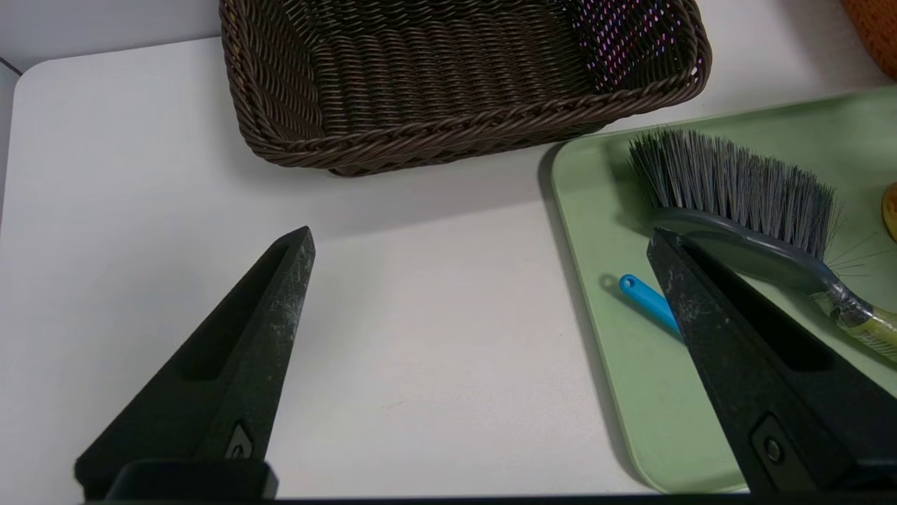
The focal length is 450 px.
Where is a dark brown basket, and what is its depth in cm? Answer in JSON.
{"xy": [455, 77], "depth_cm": 38.4}
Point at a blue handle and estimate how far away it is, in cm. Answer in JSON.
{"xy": [648, 301], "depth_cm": 31.7}
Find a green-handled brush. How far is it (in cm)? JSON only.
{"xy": [743, 203], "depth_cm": 31.3}
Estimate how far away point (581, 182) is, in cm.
36.5
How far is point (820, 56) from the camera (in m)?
0.412
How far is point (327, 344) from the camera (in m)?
0.326
